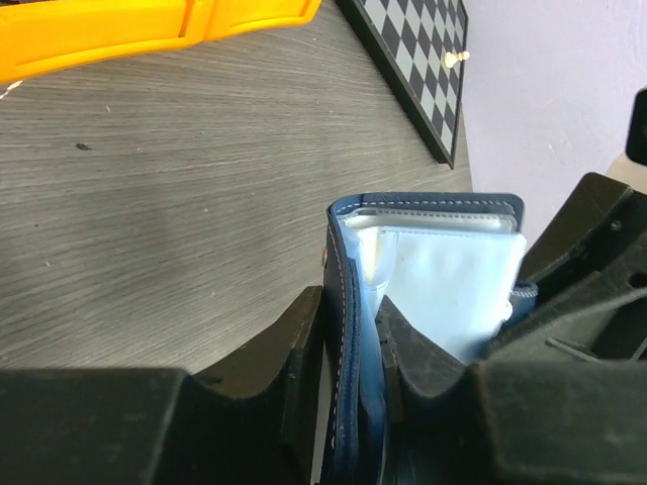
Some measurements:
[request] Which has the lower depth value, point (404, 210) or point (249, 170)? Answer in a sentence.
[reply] That's point (404, 210).
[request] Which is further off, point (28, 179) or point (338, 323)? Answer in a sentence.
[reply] The more distant is point (28, 179).
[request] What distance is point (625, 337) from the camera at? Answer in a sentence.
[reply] Point (625, 337) sits about 0.173m away.
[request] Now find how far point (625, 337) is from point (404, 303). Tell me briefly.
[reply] 0.102m
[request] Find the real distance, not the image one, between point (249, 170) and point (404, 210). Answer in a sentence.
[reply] The distance is about 0.193m.
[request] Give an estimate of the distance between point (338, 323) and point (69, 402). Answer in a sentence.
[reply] It's about 0.079m.
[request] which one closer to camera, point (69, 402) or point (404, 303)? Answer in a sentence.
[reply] Point (69, 402) sits closer.
